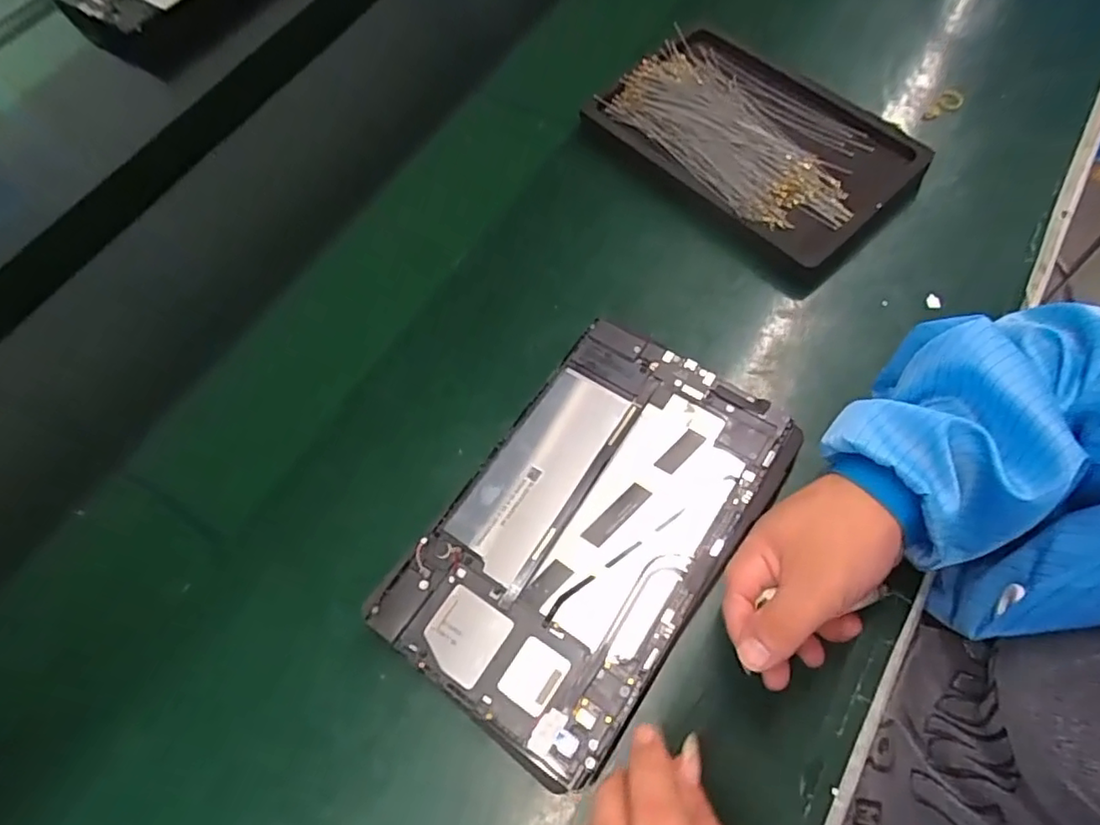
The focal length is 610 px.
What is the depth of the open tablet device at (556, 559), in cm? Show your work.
Opposite edges: (767, 399), (494, 740)
True size ≈ 25.8 cm
Apparent size = √((767 − 494)² + (740 − 399)²) = 437 px
Distance = focal length × true size ÷ apparent size = 610 × 25.8 ÷ 437 = 36.0 cm
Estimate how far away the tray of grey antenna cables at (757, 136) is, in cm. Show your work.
Opposite edges: (644, 56), (875, 216)
True size ≈ 22.6 cm
Apparent size = √((875 − 644)² + (216 − 56)²) = 281 px
Distance = focal length × true size ÷ apparent size = 610 × 22.6 ÷ 281 = 49.1 cm
